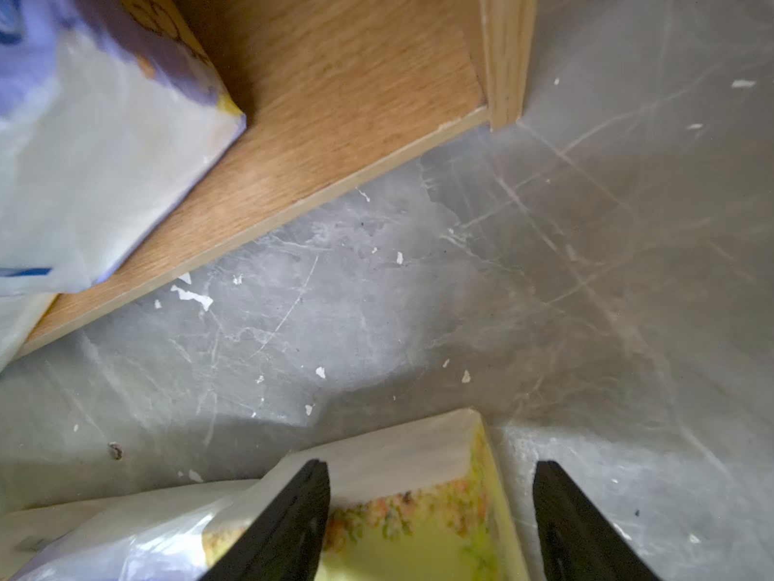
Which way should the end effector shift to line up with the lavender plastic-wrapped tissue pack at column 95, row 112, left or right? From what I can see, left.
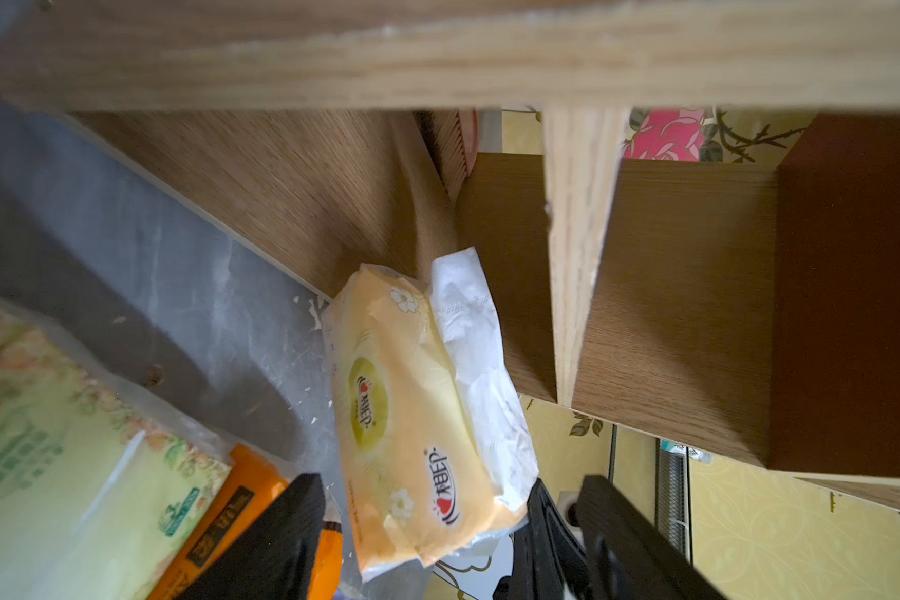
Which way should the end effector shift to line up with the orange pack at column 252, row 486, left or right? From what I can see, left.
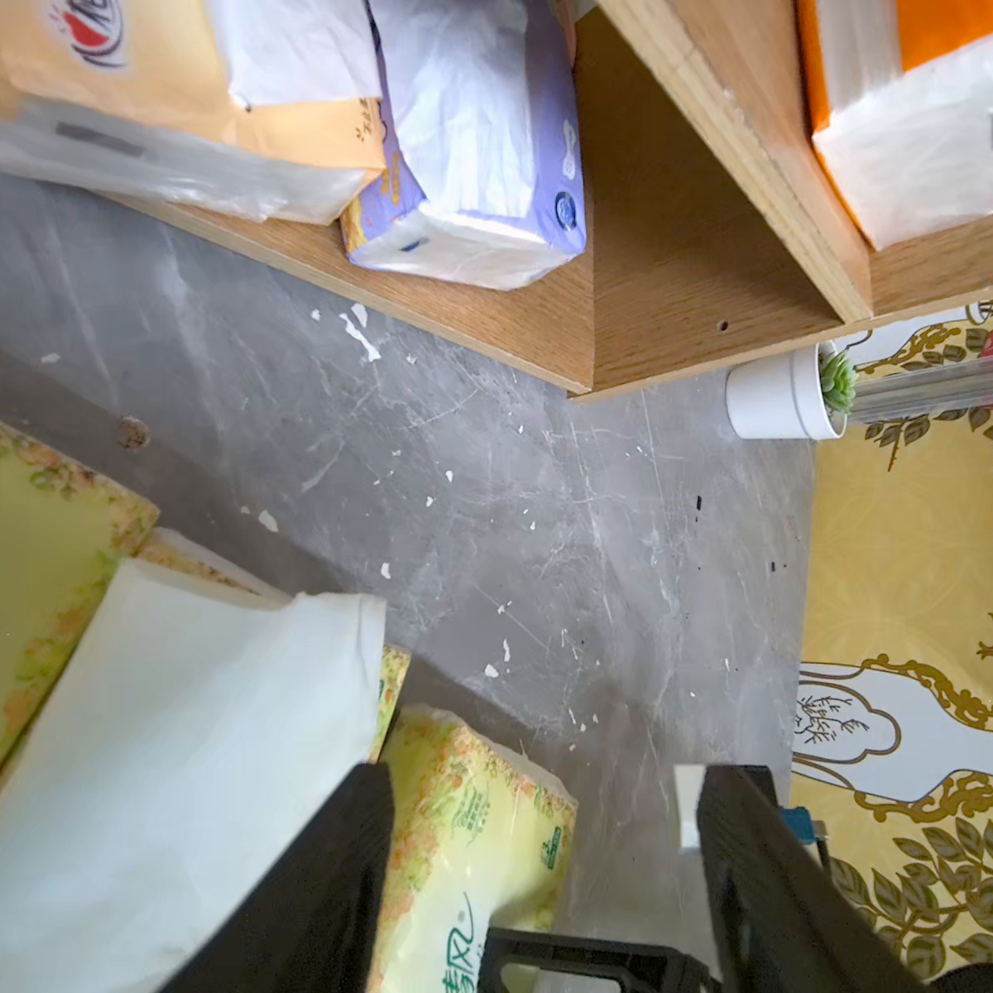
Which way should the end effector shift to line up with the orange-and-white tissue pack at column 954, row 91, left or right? From what I can see, right.
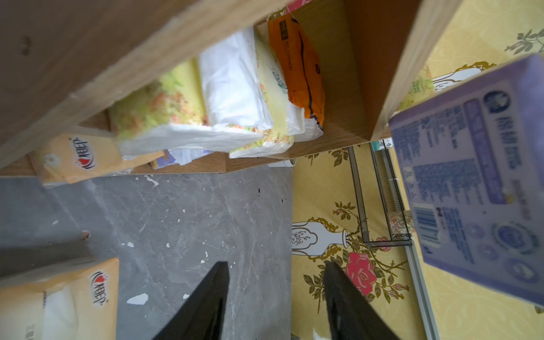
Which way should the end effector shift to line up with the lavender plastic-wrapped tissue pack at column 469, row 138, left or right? From what I can see, right.
